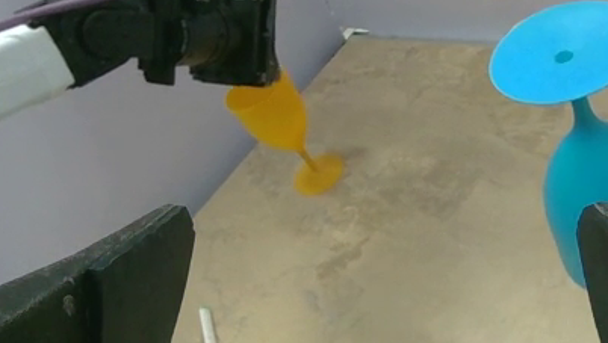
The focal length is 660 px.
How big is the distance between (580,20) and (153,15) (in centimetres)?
31.7

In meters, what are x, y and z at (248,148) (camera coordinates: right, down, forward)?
(-0.083, -0.036, 1.063)

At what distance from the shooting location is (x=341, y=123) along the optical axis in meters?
0.954

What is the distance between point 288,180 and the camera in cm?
92.4

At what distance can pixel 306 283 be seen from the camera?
771 mm

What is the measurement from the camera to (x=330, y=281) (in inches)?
29.73

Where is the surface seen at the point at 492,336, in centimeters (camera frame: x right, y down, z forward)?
(17.7, 15.5, 60.4)

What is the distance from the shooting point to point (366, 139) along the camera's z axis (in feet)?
2.952

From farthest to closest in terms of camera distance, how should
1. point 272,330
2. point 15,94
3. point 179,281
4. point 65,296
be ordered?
1. point 272,330
2. point 15,94
3. point 179,281
4. point 65,296

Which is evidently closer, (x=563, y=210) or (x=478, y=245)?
(x=563, y=210)

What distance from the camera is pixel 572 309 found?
0.579 meters

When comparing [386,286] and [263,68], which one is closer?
[263,68]

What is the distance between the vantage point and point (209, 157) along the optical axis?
1.022m

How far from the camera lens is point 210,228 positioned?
93.4 centimetres

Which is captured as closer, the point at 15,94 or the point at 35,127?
the point at 15,94

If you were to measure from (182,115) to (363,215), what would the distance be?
0.333m

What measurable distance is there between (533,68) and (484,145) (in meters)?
0.483

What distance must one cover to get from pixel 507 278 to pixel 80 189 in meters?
0.563

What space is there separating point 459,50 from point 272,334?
0.481 meters

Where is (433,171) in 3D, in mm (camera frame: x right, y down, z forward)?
(159, 0, 792)

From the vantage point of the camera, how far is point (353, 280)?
74.0cm

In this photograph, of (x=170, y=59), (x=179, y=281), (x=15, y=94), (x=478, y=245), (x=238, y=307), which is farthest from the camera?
(x=238, y=307)

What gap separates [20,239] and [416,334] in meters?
0.510
